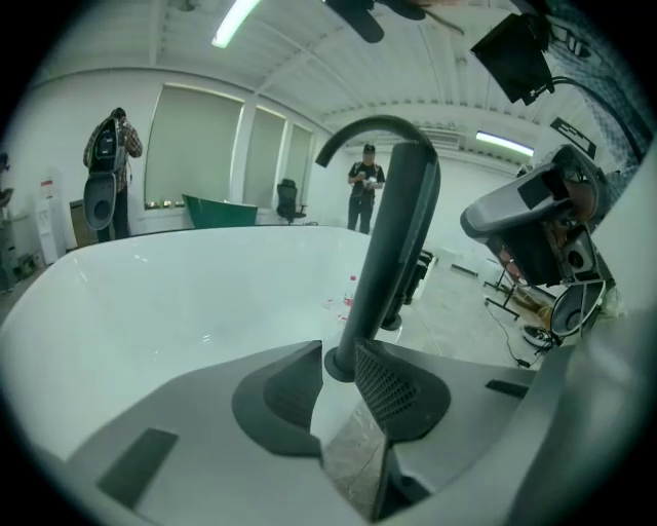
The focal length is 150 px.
is point [450, 241] nearer to camera compared to point [326, 182]
(Y/N)
Y
Distance of point [261, 292] from camera < 0.5 m? (Y/N)
N
How far away does point [440, 318] sit from the point where this was shot (meters)? A rough figure will do. Digits only.
1.3
Give me the difference in range between point [307, 195] and point [465, 331], the first being farther. [meters] A rough figure will do. Digits only.
2.5
